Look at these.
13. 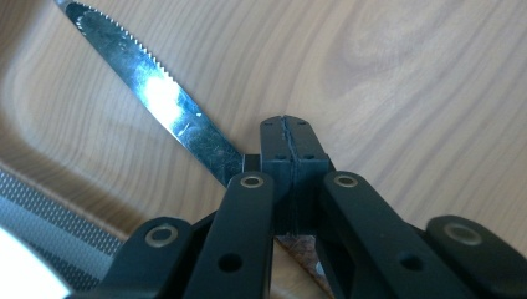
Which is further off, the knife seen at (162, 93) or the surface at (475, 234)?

The knife seen at (162, 93).

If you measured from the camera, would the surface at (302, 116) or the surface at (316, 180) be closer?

The surface at (316, 180).

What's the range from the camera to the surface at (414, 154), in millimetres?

Approx. 112 millimetres.

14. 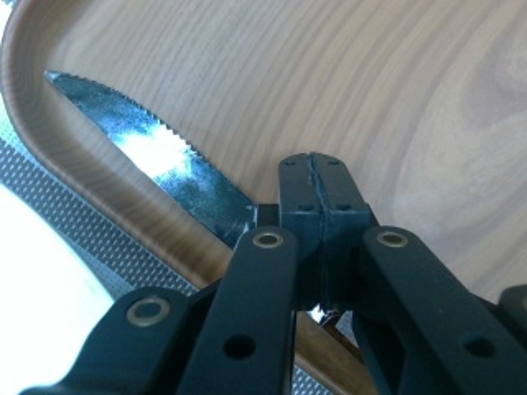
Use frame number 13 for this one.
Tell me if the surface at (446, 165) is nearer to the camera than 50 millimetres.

Nope.

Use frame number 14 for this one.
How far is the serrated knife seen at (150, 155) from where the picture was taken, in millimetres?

Approx. 109 millimetres.

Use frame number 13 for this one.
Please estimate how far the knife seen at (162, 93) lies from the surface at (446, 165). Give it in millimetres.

Approx. 121 millimetres.

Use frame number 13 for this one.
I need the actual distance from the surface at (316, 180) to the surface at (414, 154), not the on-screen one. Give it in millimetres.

Approx. 59 millimetres.

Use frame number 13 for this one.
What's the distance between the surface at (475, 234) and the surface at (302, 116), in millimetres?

Approx. 68 millimetres.

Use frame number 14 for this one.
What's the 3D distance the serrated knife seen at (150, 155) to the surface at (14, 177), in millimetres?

Approx. 43 millimetres.

